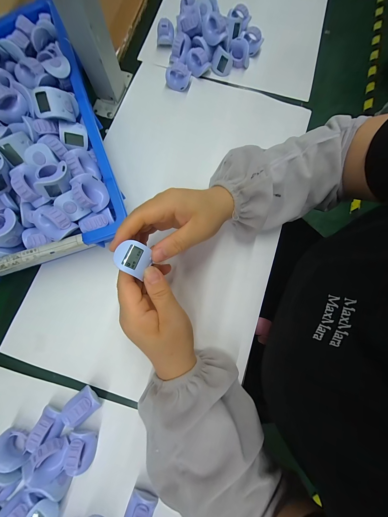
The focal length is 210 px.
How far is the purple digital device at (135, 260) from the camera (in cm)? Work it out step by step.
Endpoints: (116, 247), (150, 265)
Actual span ≈ 3.6 cm
Span in pixels = √((150 − 116)² + (265 − 247)²) = 38 px
Distance = focal length × actual span ÷ span in pixels = 210 × 3.6 ÷ 38 = 19.9 cm
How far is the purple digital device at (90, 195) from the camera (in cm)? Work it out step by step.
Endpoints: (70, 192), (108, 192)
Actual span ≈ 4.4 cm
Span in pixels = 108 − 70 = 38 px
Distance = focal length × actual span ÷ span in pixels = 210 × 4.4 ÷ 38 = 24.3 cm
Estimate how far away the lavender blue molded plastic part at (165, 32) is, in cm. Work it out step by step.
Endpoints: (165, 17), (164, 46)
Actual span ≈ 5.2 cm
Span in pixels = √((165 − 164)² + (46 − 17)²) = 29 px
Distance = focal length × actual span ÷ span in pixels = 210 × 5.2 ÷ 29 = 37.7 cm
